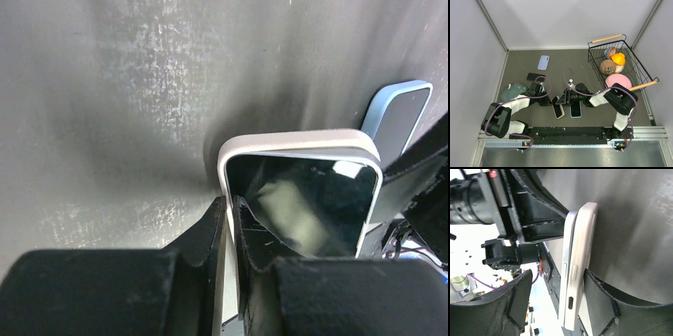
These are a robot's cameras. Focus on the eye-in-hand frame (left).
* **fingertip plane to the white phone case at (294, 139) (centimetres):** 0.6
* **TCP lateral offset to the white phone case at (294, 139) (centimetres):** 2.8 right
